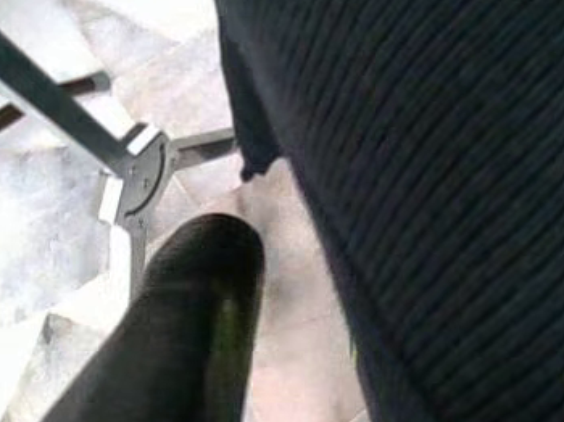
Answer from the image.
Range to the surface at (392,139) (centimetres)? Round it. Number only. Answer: 6
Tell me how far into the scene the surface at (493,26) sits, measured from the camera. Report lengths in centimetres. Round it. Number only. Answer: 5
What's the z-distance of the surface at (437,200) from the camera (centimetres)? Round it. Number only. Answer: 5
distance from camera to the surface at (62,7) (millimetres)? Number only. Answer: 930
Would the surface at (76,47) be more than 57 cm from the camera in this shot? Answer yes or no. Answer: Yes.
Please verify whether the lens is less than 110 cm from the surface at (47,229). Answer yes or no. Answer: Yes.
